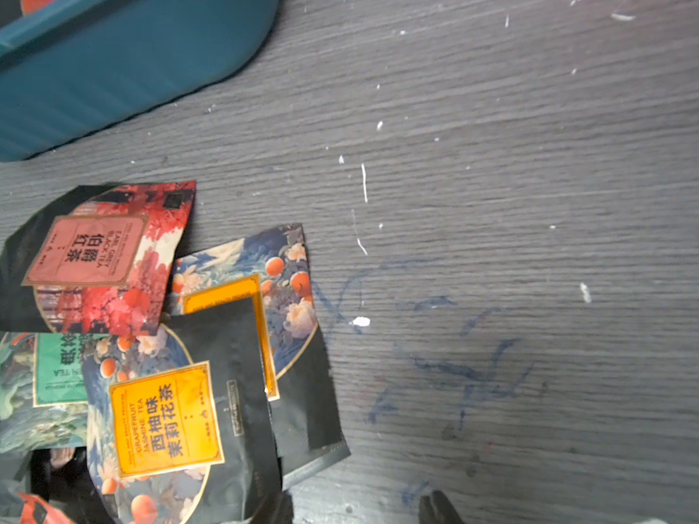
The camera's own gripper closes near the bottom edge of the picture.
fingertip-to-storage box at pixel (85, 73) displacement - Left by 12.4 cm / up by 9.9 cm / forward by 12.0 cm.
hand lateral shift for the orange-labelled sachet - Left by 7.9 cm.
the orange-labelled sachet ahead of fingertips along the tool axis - 4.5 cm.
